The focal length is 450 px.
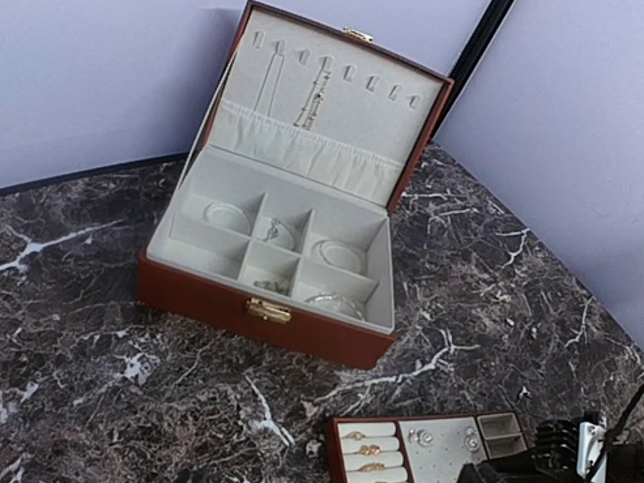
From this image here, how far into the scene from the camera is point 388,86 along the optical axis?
0.459 meters

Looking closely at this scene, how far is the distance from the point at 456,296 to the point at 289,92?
1.054 ft

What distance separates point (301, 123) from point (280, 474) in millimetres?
350

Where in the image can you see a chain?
(308, 109)

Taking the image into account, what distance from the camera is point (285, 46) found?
43.9cm

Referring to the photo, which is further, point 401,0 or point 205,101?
point 401,0

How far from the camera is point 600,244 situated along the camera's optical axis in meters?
0.740

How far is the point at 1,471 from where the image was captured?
0.756ft

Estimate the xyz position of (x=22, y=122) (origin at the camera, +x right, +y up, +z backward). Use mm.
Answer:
(-311, 126, -385)

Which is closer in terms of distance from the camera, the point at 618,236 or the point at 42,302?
the point at 42,302

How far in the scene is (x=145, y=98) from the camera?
475mm

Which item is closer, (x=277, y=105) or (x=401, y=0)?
(x=277, y=105)

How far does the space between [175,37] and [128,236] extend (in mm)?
223

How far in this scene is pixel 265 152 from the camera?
490 mm

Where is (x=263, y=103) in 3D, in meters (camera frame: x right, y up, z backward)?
(-0.063, 0.149, -0.467)

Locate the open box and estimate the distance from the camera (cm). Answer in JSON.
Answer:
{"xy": [261, 308], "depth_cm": 36.2}

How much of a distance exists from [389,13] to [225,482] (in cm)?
64.7

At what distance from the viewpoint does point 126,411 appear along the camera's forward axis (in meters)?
0.306

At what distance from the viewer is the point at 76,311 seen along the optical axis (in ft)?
1.138
